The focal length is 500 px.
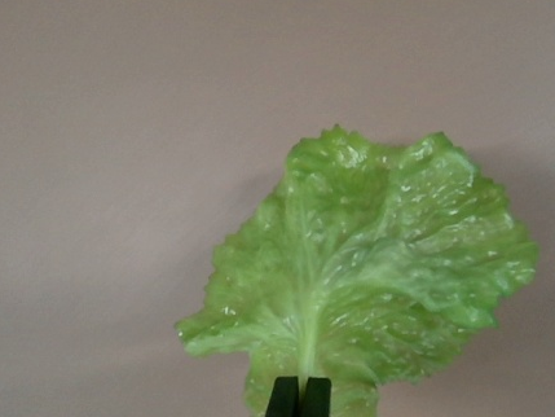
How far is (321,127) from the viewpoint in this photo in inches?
11.06

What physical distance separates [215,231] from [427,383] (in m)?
0.149

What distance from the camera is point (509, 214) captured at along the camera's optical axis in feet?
0.578

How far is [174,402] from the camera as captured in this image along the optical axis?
0.298 meters

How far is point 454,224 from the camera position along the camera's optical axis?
17.2 centimetres

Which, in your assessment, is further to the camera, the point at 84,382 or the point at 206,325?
the point at 84,382

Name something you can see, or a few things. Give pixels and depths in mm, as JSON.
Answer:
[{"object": "leaf", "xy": [361, 271], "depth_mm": 173}]

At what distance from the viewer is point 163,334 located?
29.8 cm

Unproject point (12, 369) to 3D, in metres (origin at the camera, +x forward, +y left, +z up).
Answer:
(0.316, 0.160, -0.098)

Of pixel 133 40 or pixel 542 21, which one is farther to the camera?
pixel 133 40

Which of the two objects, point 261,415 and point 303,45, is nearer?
point 261,415

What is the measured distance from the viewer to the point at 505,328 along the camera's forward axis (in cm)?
26.4

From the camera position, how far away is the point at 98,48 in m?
0.304

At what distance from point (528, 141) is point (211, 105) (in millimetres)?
177

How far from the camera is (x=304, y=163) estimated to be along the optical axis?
0.192 m

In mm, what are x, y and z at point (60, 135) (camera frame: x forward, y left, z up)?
(308, 125, 42)

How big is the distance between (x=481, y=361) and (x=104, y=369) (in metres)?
0.221

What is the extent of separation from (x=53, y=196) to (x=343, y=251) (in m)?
0.205
